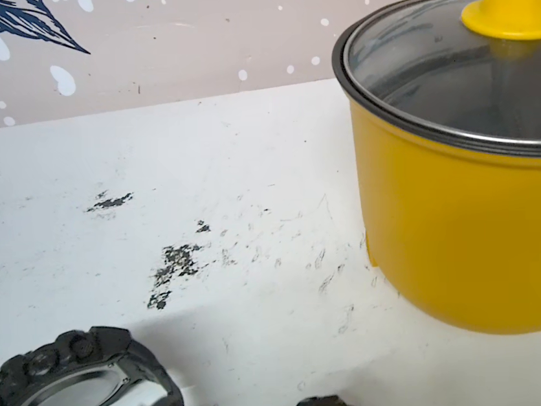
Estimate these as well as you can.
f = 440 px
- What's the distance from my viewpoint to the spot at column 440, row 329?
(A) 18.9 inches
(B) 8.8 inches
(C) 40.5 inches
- (B)
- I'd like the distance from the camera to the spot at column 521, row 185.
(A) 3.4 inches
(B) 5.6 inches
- (B)
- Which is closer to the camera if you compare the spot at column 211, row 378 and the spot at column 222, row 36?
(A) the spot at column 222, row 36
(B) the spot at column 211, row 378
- (B)
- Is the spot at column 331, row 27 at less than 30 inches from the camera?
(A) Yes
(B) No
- (A)
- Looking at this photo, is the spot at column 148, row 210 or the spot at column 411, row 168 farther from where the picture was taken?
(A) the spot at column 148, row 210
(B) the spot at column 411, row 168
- (A)
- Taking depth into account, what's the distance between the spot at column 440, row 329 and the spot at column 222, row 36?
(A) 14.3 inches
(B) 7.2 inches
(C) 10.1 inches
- (A)
